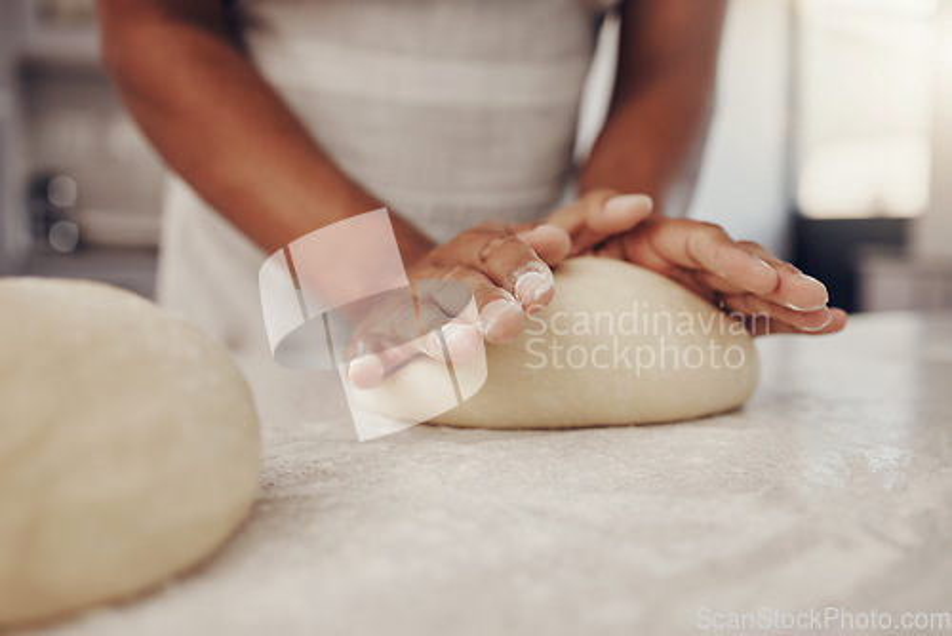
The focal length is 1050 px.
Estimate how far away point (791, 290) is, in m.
0.591
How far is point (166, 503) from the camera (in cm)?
41.9
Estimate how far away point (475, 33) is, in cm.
83.6
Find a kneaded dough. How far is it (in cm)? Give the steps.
Position in the image: (596, 360)
Edges: (360, 398), (749, 337)
Span in pixels = √((749 - 360)² + (398 - 337)²) = 394 px
Actual span ≈ 23.0 cm
Distance = focal length · actual span / span in pixels = 1050 · 23.0 / 394 = 61.3 cm
